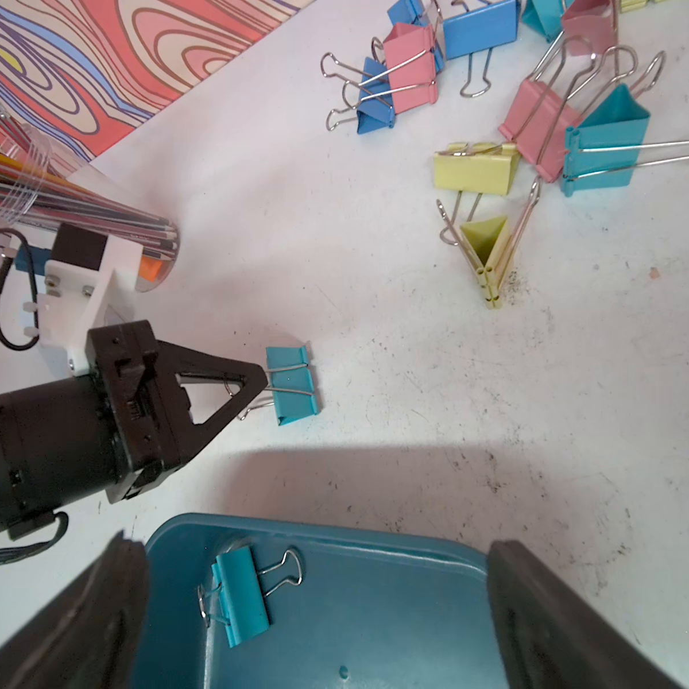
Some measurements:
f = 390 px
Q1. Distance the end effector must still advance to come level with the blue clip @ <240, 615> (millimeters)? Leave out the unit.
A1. 91

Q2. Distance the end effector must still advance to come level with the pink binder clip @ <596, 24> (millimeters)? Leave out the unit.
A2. 240

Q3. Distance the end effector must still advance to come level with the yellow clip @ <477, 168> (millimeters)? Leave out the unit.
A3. 224

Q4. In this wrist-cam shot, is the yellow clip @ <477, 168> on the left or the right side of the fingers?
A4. right

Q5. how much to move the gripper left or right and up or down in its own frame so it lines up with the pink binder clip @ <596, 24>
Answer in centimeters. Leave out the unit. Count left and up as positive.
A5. [-17, 15]

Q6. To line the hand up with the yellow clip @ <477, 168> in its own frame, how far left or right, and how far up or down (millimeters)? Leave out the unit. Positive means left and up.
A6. [-102, 71]

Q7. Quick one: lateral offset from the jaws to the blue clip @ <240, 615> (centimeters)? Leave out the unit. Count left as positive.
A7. 6

